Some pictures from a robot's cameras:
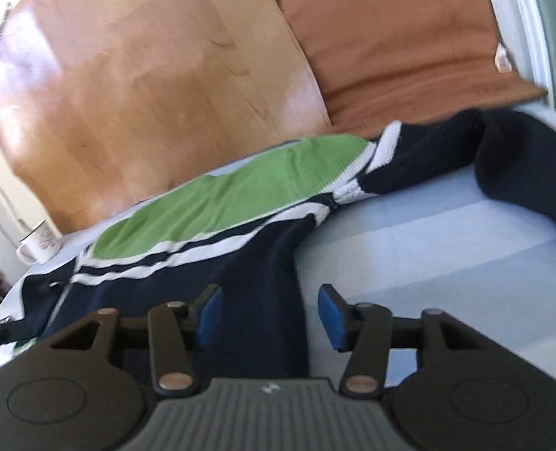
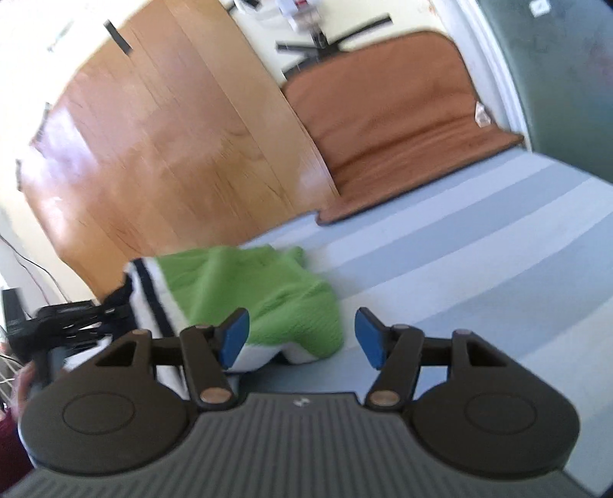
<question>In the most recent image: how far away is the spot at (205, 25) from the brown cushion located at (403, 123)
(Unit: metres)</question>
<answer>The distance is about 0.355 m.</answer>
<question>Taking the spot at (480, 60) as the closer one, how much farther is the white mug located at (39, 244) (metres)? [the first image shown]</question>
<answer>Something like 0.278 m.</answer>
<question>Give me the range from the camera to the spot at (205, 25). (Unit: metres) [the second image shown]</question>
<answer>0.331 m from the camera.</answer>
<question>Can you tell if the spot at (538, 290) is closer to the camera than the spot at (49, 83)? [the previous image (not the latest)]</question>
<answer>Yes.</answer>
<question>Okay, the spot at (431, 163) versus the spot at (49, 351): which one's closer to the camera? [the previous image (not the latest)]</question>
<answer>The spot at (49, 351) is nearer.</answer>
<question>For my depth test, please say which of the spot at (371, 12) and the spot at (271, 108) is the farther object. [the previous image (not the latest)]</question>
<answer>My answer is the spot at (271, 108).</answer>
